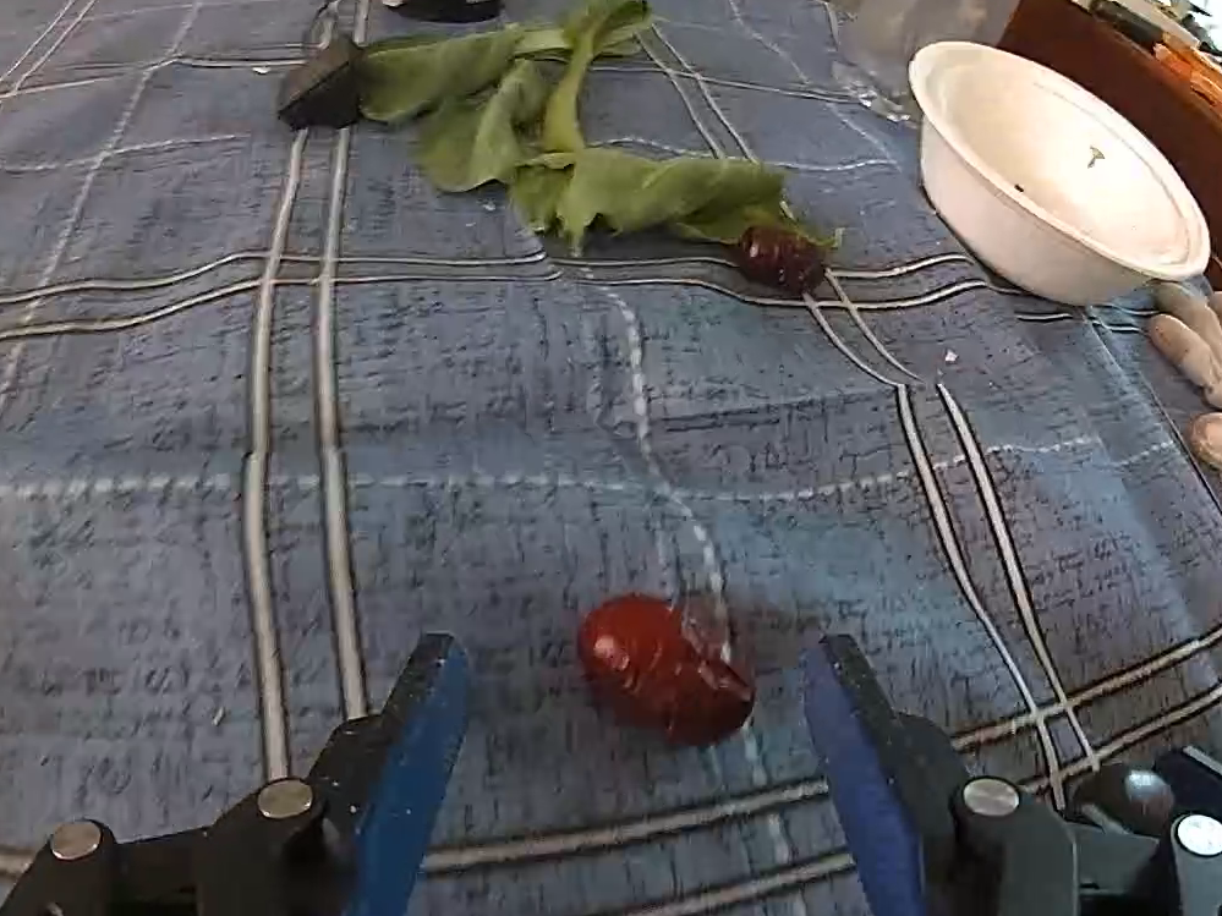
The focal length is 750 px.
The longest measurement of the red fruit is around 0.032m.
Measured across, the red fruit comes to 0.021m.
